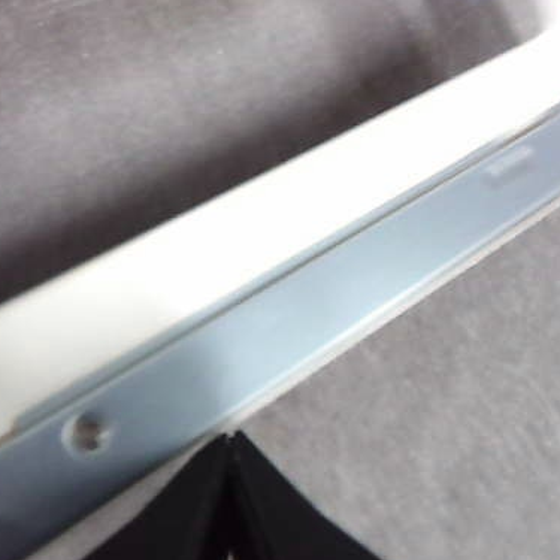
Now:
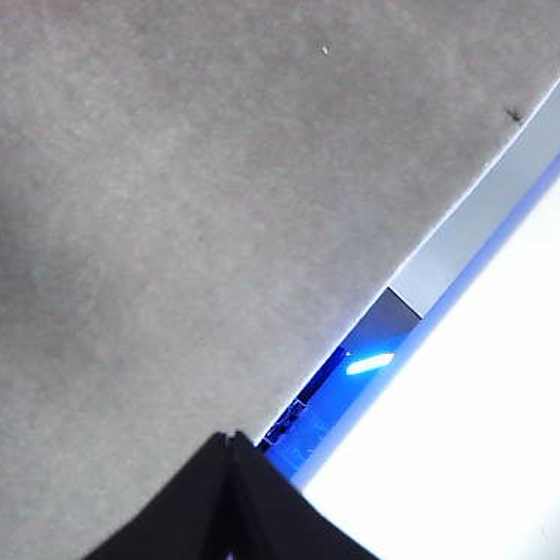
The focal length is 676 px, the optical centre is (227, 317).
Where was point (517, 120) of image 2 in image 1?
out of view
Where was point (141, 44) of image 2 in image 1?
[450, 513]
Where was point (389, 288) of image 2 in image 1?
out of view
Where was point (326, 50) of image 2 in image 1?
out of view
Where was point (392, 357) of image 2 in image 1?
out of view
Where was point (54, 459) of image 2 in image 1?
out of view
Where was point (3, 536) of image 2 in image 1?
out of view
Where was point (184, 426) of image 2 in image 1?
out of view
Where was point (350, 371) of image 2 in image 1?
out of view
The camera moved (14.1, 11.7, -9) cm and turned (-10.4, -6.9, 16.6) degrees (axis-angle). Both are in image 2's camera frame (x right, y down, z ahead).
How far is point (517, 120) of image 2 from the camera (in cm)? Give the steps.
Same point in image 1: out of view, so can't triangulate
Depth by eye ≈ 33.6 cm
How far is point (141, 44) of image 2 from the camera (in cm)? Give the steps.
Same point in image 1: (450, 513)
Lens distortion: small
Without the rotation = (450, 513) rotated by (10.4, 6.9, -16.6) degrees = (567, 309)
Shift in x = 567 − 141 = 426 px
Pixels from centre = 567 − 227 = 340 px
Depth = (focal length × move right − pixels from centre × move ahead) / shift = (676 × 14.1 − 340 × (-9)) / 426 = (9531.6 − (-3060)) / 426 = 12591.6 / 426 = 29.6 cm
